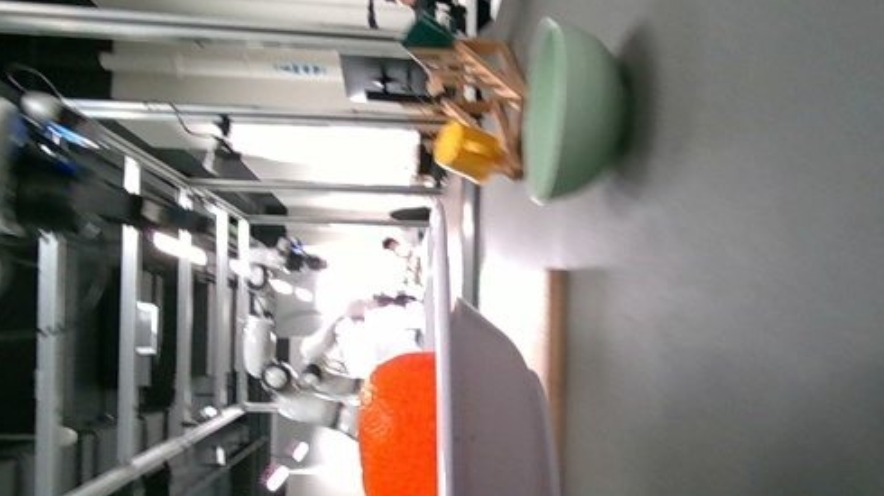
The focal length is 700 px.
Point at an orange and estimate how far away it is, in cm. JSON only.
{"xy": [397, 399], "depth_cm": 23.2}
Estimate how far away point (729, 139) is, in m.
0.341
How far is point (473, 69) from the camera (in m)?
1.064
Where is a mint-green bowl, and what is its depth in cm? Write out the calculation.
Location: (574, 110)
Endpoints: (567, 193), (582, 31)
Size in pixels = sqrt((582 - 567)^2 + (193 - 31)^2) = 163 px
True size: about 11.3 cm
Depth = focal length * true size / size in pixels = 700 * 11.3 / 163 = 48.5 cm
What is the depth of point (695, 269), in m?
0.380
